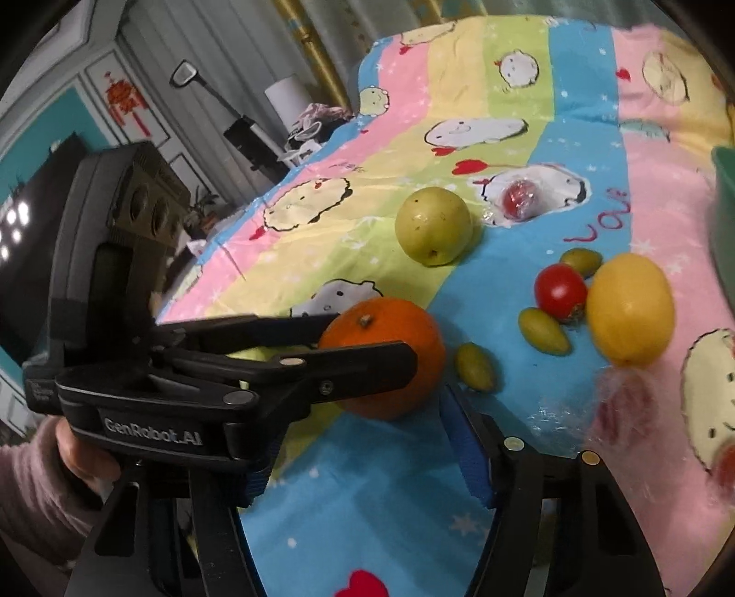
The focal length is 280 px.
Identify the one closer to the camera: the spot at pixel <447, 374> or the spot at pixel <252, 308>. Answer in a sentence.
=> Between the spot at pixel <447, 374> and the spot at pixel <252, 308>, the one more in the foreground is the spot at pixel <447, 374>.
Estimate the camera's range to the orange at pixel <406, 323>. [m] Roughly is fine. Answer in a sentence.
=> Seen from the camera, the orange at pixel <406, 323> lies at a depth of 0.13 m.
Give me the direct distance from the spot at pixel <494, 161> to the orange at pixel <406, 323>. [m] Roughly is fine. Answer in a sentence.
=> The distance of the spot at pixel <494, 161> from the orange at pixel <406, 323> is about 0.26 m.
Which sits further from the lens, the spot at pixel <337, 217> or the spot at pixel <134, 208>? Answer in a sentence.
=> In this photo, of the spot at pixel <134, 208> and the spot at pixel <337, 217>, the more distant one is the spot at pixel <337, 217>.
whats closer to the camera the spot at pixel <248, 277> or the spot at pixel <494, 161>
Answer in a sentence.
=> In the comparison between the spot at pixel <248, 277> and the spot at pixel <494, 161>, the closer to the camera is the spot at pixel <494, 161>.
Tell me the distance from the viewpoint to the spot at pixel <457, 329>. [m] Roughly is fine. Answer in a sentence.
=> The range from the camera to the spot at pixel <457, 329> is 0.16 m.
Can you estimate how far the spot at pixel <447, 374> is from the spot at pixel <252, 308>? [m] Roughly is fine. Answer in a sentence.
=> The distance from the spot at pixel <252, 308> to the spot at pixel <447, 374> is 0.20 m.
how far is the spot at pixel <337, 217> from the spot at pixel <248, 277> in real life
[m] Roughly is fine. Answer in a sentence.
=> The spot at pixel <248, 277> and the spot at pixel <337, 217> are 0.13 m apart.
